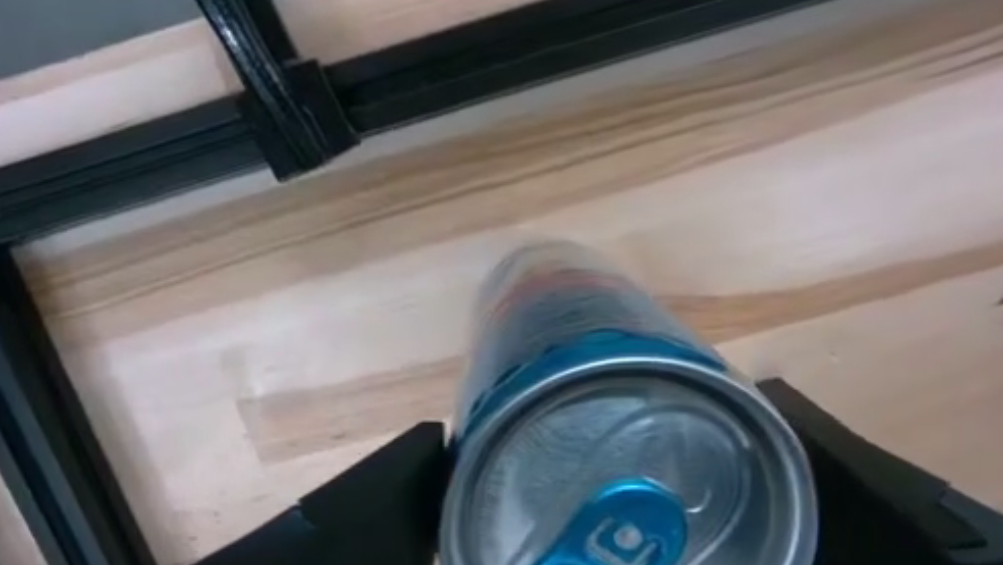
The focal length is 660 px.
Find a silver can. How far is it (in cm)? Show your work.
Pixel: (630, 519)
Edges: (457, 454), (815, 500)
Apparent size = sqrt((815 - 457)^2 + (500 - 454)^2) = 361 px
Real size ≈ 4.8 cm
Distance = focal length * real size / apparent size = 660 * 4.8 / 361 = 8.8 cm
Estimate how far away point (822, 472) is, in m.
0.087
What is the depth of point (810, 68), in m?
0.197
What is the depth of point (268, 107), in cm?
17.1
